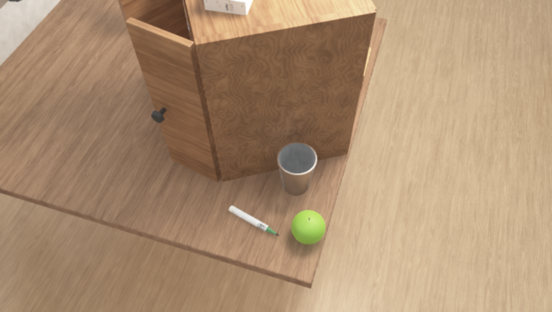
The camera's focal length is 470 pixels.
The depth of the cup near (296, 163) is 1.061 m.
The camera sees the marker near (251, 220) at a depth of 1.013 m.
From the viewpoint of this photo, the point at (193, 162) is 1.066 m away.
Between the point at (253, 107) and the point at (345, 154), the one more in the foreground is the point at (253, 107).
